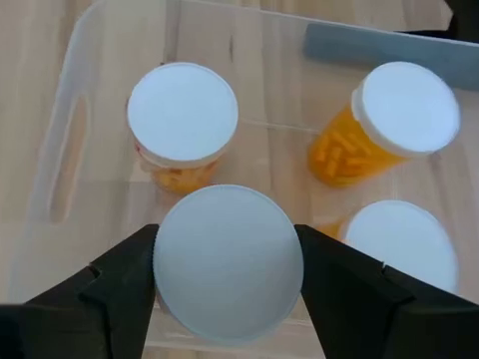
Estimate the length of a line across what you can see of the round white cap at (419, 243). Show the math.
Physical size: about 4.2 cm
Endpoints: (356, 214), (456, 260)
Size in the image = sqrt((456 - 356)^2 + (260 - 214)^2) = 110 px
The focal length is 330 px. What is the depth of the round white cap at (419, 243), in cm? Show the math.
Distance = focal length * physical size / size in the image = 330 * 4.2 / 110 = 12.6 cm
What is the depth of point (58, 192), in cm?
19.2
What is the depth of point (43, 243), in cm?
18.4
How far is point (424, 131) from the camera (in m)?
0.141
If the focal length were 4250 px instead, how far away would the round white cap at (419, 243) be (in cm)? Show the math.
Distance = focal length * physical size / size in the image = 4250 * 4.2 / 110 = 162.3 cm
